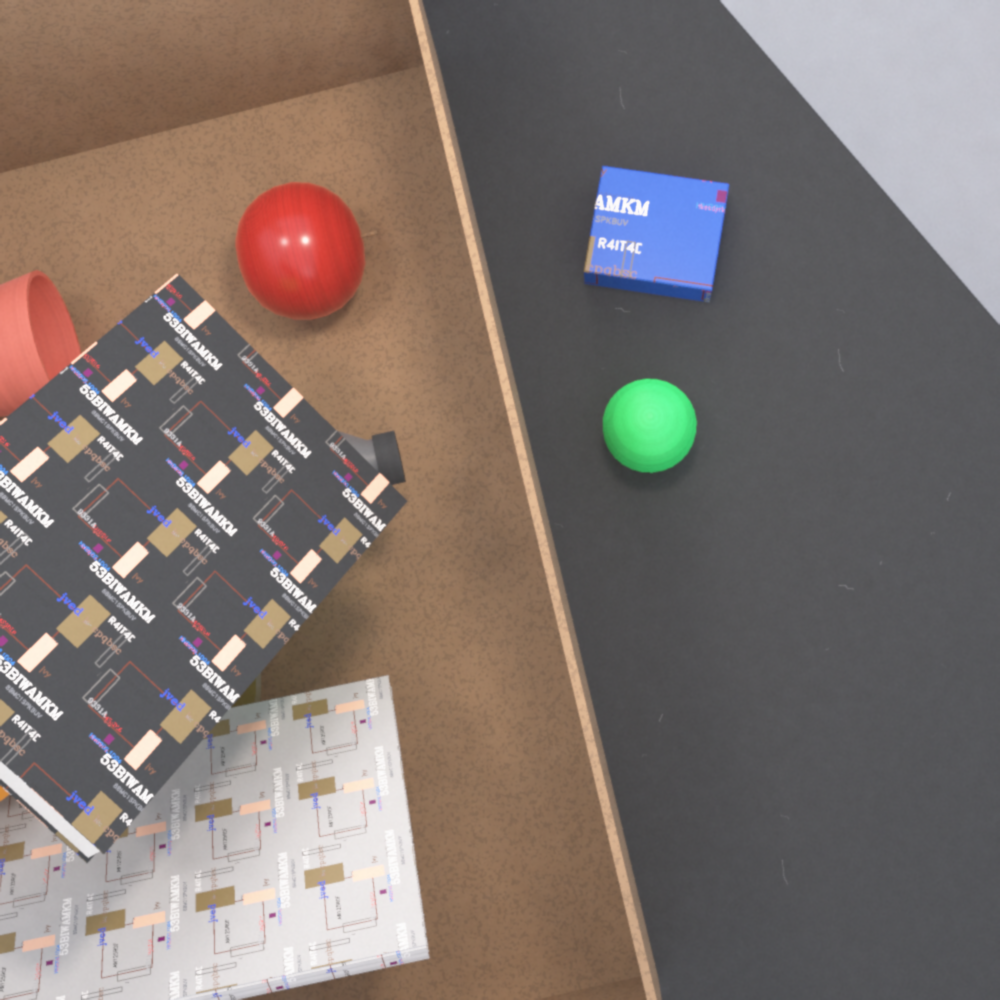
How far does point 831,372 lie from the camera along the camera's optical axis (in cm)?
92.8

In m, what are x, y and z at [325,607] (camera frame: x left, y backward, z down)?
(0.109, -0.928, 0.067)

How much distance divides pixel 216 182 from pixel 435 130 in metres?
0.148

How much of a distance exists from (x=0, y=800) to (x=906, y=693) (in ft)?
1.707

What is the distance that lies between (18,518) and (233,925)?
21.7cm

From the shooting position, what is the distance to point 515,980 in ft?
2.905

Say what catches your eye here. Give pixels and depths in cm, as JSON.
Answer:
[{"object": "box", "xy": [655, 233], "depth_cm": 92.3}, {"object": "ball", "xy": [649, 425], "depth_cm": 87.5}]

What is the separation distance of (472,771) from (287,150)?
0.420 m

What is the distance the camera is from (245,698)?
87.4cm

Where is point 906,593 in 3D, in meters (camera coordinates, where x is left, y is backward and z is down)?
(-0.247, -0.904, 0.057)

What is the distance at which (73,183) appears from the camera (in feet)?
3.230

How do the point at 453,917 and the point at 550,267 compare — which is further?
the point at 550,267

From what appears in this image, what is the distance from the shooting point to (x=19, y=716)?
0.649 metres

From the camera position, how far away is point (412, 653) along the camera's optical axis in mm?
920

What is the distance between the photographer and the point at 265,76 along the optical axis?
943mm

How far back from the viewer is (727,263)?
94.4 cm

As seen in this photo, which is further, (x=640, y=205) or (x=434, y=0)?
(x=434, y=0)

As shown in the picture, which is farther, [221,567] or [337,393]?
[337,393]
